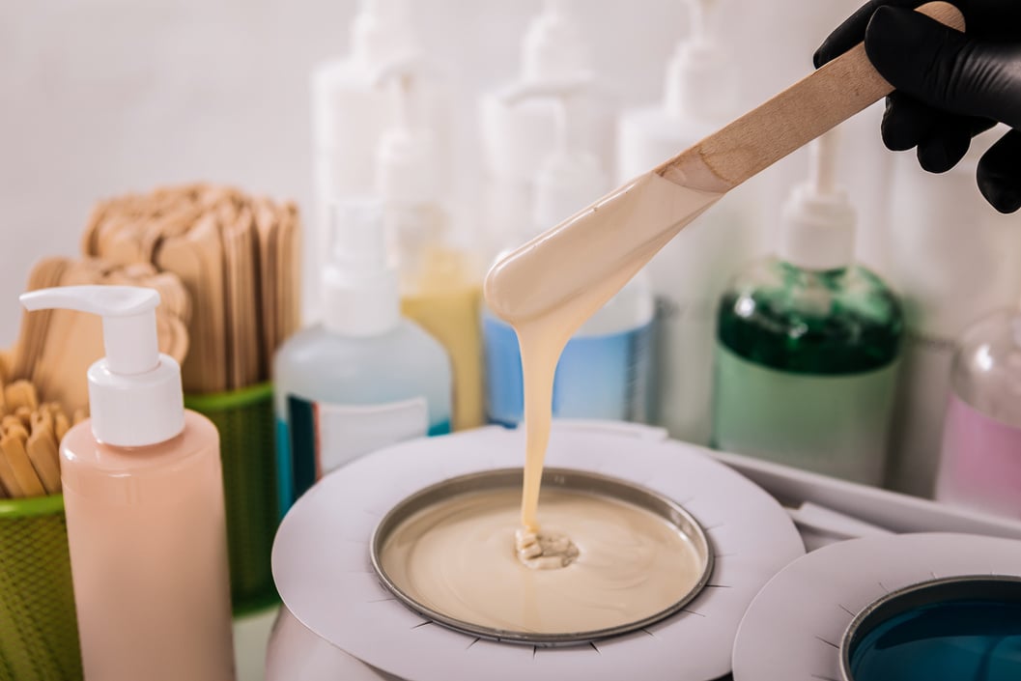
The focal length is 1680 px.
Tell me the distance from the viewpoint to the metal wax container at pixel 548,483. About 22.3 in.
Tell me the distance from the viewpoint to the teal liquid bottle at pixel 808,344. About 24.5 in.
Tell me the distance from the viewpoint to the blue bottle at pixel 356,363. About 24.1 in.
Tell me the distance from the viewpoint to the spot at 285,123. About 32.3 in.
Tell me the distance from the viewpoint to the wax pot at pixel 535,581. About 20.4 in.
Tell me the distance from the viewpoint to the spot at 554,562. About 20.7 in.
